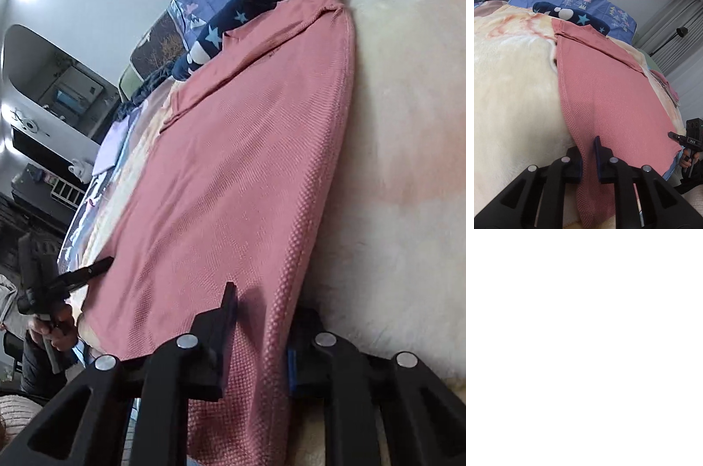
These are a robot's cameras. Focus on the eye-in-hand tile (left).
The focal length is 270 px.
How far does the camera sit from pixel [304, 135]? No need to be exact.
about 137 mm
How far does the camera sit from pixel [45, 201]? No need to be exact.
about 3888 mm
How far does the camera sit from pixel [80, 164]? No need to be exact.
about 3157 mm
